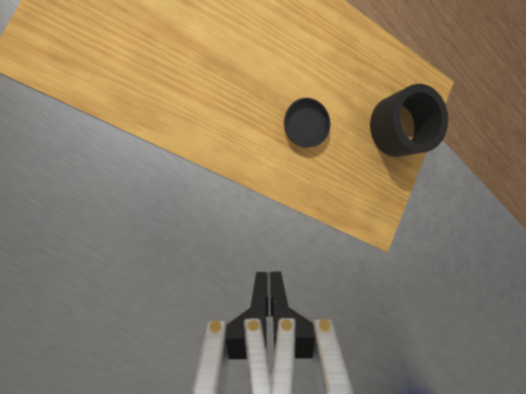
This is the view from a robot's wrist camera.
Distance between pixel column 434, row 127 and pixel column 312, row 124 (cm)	19.2 cm
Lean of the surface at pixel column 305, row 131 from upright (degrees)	90 deg
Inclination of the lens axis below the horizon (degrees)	76 deg
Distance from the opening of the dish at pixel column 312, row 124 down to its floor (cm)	0.9 cm
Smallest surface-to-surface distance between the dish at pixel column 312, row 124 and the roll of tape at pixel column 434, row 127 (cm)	7.7 cm
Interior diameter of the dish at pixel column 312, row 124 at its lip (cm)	6.7 cm
